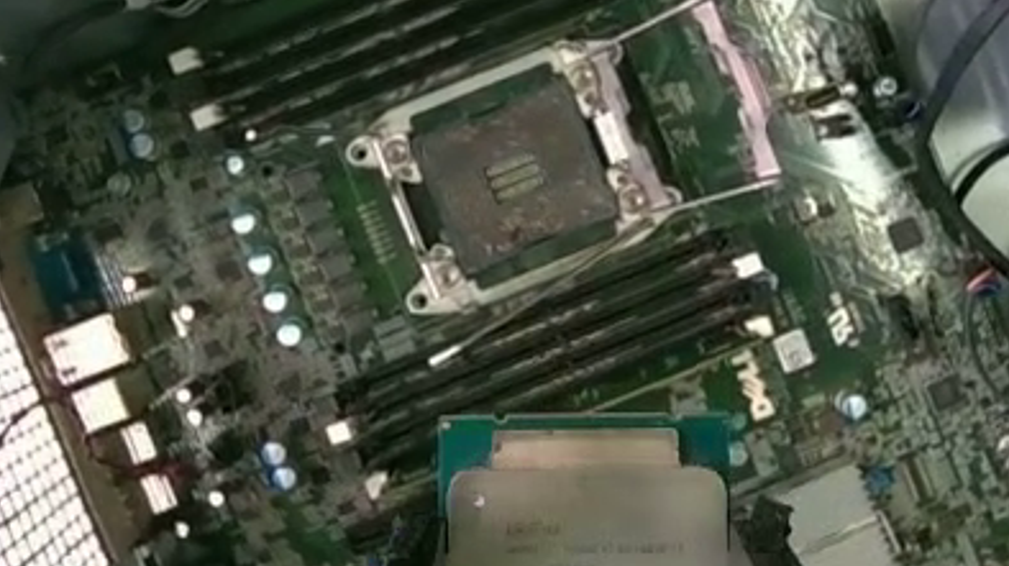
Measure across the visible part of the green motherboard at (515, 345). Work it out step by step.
Real span ≈ 25.3 cm
Endpoints: (244, 446), (914, 199)
Apparent span = √((914 − 244)² + (446 − 199)²) = 714 px
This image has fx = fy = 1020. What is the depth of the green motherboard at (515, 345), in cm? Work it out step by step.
Distance from the camera = focal length × real span / apparent span = 1020 × 25.3 / 714 = 36.1 cm
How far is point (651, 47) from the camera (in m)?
0.361
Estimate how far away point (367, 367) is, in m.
0.356
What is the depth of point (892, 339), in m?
0.363
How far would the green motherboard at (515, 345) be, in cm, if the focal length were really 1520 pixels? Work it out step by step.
Distance from the camera = focal length × real span / apparent span = 1520 × 25.3 / 714 = 53.9 cm
